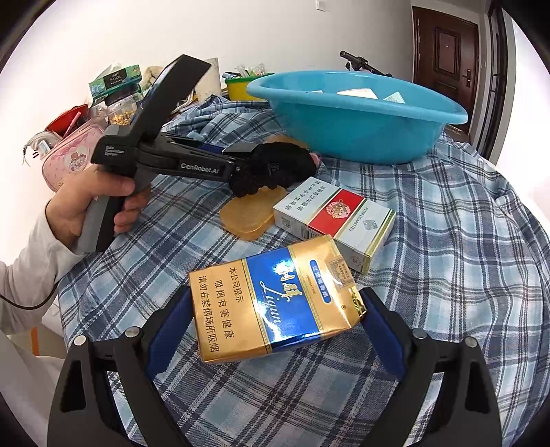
A string stretched from the point at (319,347) to the point at (256,248) would measure 9 centimetres.
Along the camera's viewing axis, the point at (331,396) is 9 centimetres out.
The point at (443,299) and the point at (320,100) sit about 20 centimetres from each other.
From where the picture was taken, the point at (256,248) is about 17 centimetres away.
Between the point at (146,244) and the point at (283,327), the distance is 17 centimetres.
Looking at the point at (283,327) and the point at (443,299), the camera sits closer to the point at (283,327).
The depth of the point at (320,100) is 16 centimetres.
In camera coordinates, the point at (146,244) has a depth of 19 centimetres.
